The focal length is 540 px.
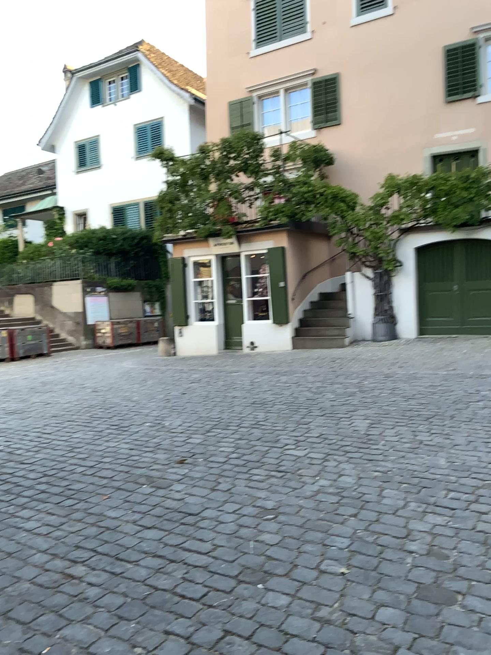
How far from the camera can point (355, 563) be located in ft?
8.65

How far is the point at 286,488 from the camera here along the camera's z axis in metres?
3.64

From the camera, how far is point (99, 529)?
3186mm

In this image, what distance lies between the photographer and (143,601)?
2438 millimetres

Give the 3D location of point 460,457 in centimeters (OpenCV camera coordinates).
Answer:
(158, 101, 399)

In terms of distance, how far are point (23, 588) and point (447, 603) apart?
1942mm

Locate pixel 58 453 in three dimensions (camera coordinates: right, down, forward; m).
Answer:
(-1.66, 1.18, 4.87)

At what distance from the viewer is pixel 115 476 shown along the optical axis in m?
4.14

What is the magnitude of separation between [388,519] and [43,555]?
190 cm

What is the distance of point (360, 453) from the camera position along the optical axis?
428 centimetres

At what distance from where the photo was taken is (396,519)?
10.1 ft

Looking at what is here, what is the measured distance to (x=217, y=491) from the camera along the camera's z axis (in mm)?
3689

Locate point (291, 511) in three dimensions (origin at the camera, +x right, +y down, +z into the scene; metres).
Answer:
(0.28, 1.14, 3.26)

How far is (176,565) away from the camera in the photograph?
272 centimetres
